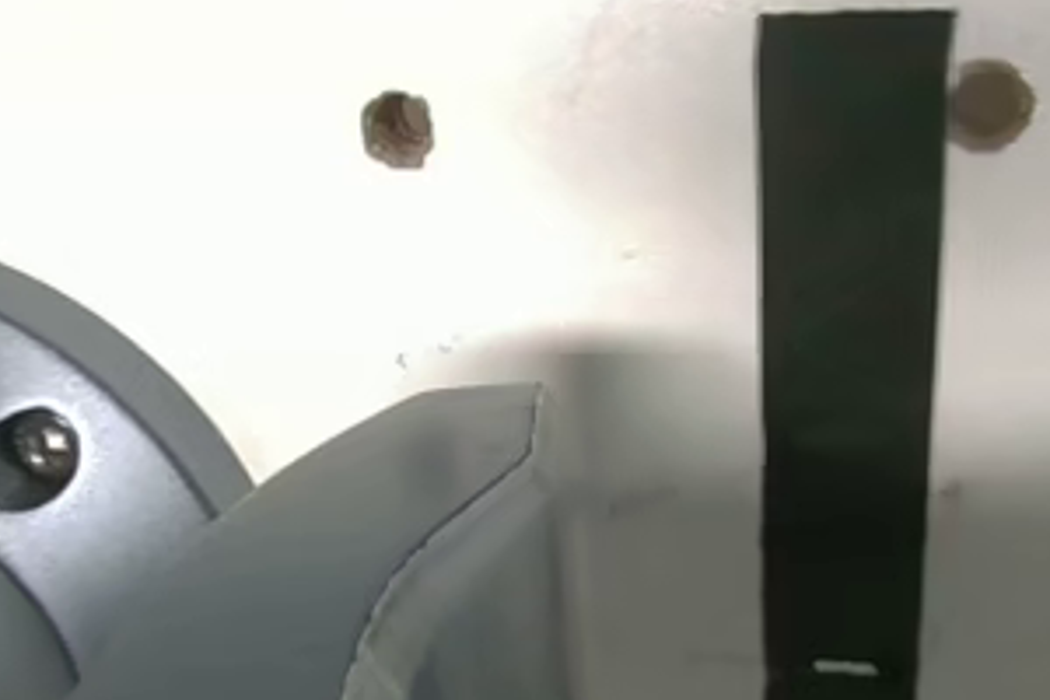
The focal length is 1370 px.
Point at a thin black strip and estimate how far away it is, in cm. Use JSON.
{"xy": [852, 85], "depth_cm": 14.3}
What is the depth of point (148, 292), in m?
0.172
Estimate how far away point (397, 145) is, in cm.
15.6
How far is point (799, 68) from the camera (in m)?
0.143
